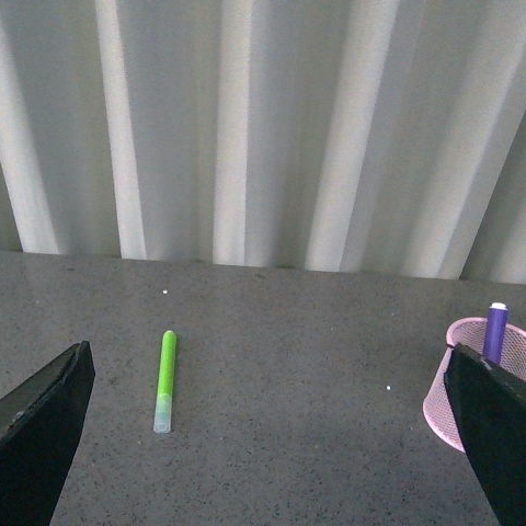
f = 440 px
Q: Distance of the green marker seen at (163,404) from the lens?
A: The depth is 42.9 centimeters.
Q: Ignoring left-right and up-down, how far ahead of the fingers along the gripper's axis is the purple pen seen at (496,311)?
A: 25.3 centimeters from the fingertips.
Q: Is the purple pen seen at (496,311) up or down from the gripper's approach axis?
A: To aim directly at the purple pen seen at (496,311), the end effector must shift, in its own frame, down.
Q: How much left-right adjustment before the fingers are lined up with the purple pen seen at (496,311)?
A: Around 24.4 centimeters to the right.
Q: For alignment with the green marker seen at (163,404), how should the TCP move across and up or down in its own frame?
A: Shift it 6.9 centimeters to the left and 26.0 centimeters down.
